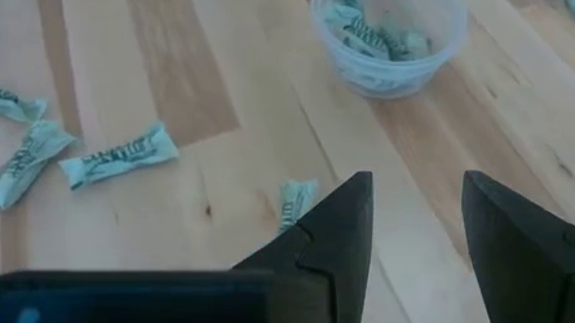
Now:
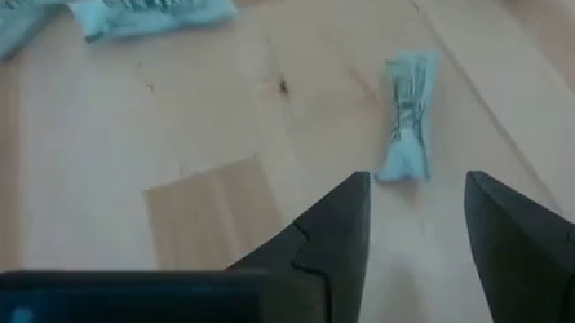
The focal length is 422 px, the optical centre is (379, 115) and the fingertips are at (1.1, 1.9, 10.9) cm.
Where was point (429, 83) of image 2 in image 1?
[307, 203]
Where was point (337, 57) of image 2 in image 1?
[249, 182]
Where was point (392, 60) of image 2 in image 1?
[284, 186]
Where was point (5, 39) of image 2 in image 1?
[17, 190]
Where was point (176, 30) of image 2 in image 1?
[134, 169]
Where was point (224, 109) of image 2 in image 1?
[165, 230]
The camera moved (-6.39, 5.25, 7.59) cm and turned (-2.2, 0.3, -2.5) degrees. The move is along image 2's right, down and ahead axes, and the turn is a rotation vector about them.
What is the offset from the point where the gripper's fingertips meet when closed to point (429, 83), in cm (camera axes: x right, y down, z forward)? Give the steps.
Match in image 1: (307, 203)
Lens distortion: small
With the camera's turn undone = (307, 203) rotated by (2.2, -0.3, 2.5) degrees = (302, 183)
Disparity in x = 302 − 429 = -127 px
Pixels from centre = 302 − 379 = -77 px
Depth = (focal length × move right − pixels from centre × move ahead) / disparity = (422 × (-6.39) − (-77) × 7.59) / (-127) = (-2696.58 − (-584.43)) / (-127) = -2112.15 / (-127) = 16.6 cm
Right of the camera = (x − centre x) × depth / focal length = (429 − 379) × 16.6 / 422 = 2.0 cm
Down from the camera = (y − centre y) × depth / focal length = (83 − 115) × 16.6 / 422 = -1.3 cm
From the fingertips = (right, down, depth) − fingertips = (2.0, -1.3, 16.6) − (1.1, 1.9, 10.9) = (0.9, -3.2, 5.7) cm
Between the fingers? no
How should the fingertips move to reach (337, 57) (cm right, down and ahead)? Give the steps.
Match in image 1: (249, 182)
Lens distortion: small
With the camera's turn undone = (249, 182) rotated by (2.2, -0.3, 2.5) degrees = (245, 160)
Disparity in y = 160 − 57 = 103 px
Pixels from centre = 160 − 115 = 45 px
Depth = (focal length × move down − pixels from centre × move ahead) / disparity = (422 × 5.25 − 45 × 7.59) / 103 = (2215.5 − 341.55) / 103 = 1873.95 / 103 = 18.2 cm
Right of the camera = (x − centre x) × depth / focal length = (337 − 379) × 18.2 / 422 = -1.8 cm
Down from the camera = (y − centre y) × depth / focal length = (57 − 115) × 18.2 / 422 = -2.5 cm
From the fingertips = (right, down, depth) − fingertips = (-1.8, -2.5, 18.2) − (1.1, 1.9, 10.9) = (-2.9, -4.4, 7.3) cm
Between the fingers? no
